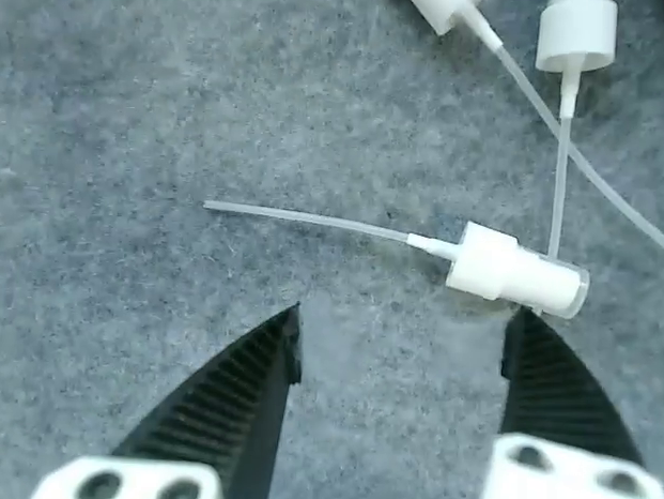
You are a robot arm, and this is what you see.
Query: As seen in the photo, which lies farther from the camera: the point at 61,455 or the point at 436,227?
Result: The point at 61,455
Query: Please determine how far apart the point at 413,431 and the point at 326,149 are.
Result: 4.4 inches
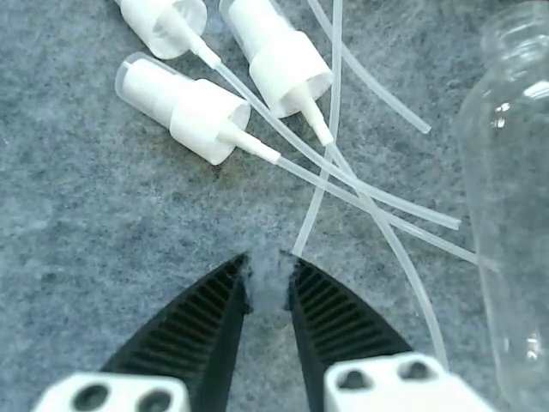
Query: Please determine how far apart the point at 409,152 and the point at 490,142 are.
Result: 1.1 inches
